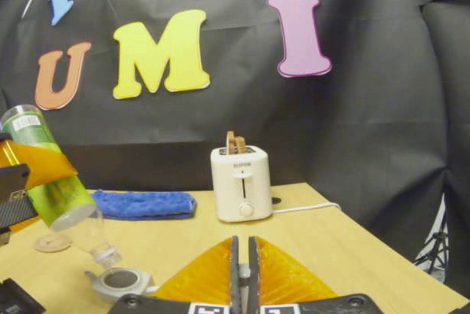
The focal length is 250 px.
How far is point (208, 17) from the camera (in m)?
0.759
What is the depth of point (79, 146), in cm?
73.8
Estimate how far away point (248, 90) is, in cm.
73.0
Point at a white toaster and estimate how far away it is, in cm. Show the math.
Position in the image: (241, 185)
Edges: (213, 186), (269, 181)
Apparent size = √((269 − 213)² + (186 − 181)²) = 56 px
True size ≈ 12.3 cm
Depth = focal length × true size ÷ apparent size = 250 × 12.3 ÷ 56 = 54.9 cm
